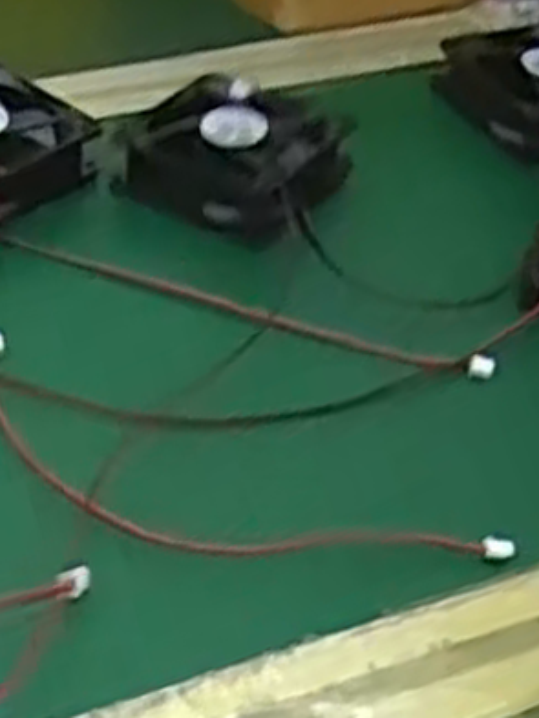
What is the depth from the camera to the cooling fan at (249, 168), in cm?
60.7
